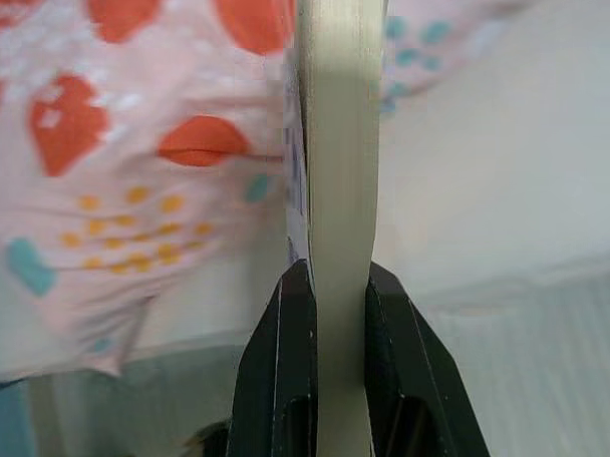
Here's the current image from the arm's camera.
Tell me which of the book near 340,134 and the spot at 90,283 is more distant from the lens.
=> The spot at 90,283.
How far is the spot at 179,269 from where the picture was taken (inches)?
=> 13.1 in.
Can you tell me whether the spot at 398,30 or the spot at 94,289 is closer to the camera?
=> The spot at 398,30.
Which is farther from the spot the photo was taken from, the spot at 319,119 or the spot at 495,162?
=> The spot at 495,162.
